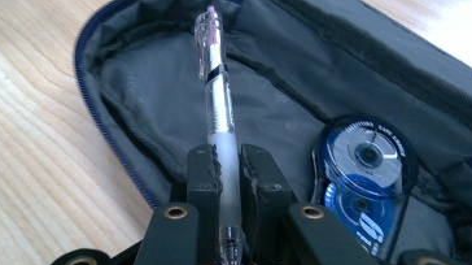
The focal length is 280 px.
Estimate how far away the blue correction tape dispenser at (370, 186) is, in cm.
12.4
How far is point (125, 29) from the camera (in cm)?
15.9
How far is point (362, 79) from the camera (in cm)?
14.6
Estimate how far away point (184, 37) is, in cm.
18.8
